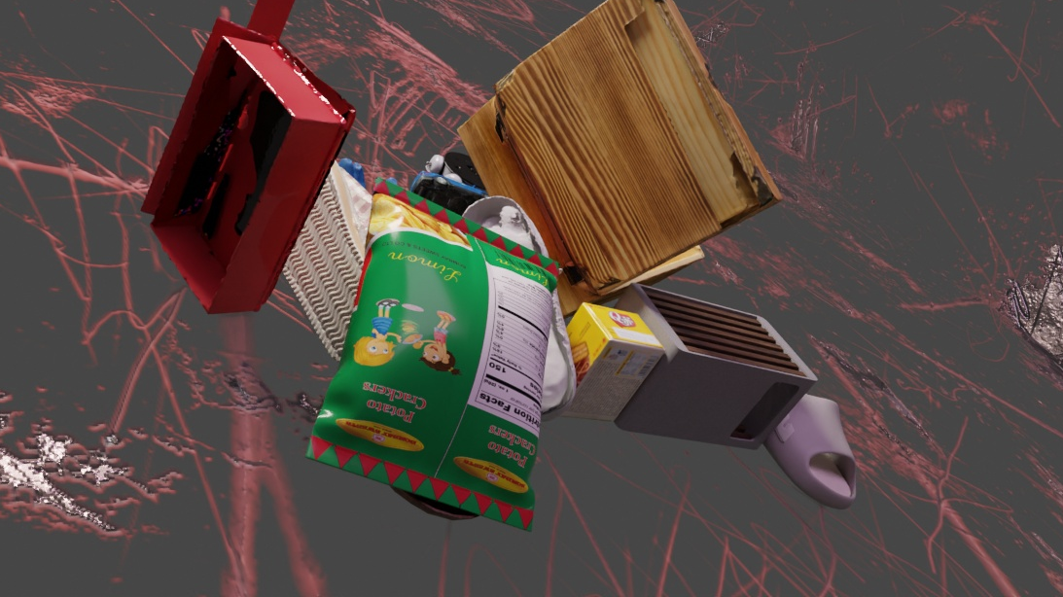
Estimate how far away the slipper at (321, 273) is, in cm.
86.0
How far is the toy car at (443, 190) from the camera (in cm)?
116.6
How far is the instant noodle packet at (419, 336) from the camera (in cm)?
73.4
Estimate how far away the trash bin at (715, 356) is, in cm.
102.2
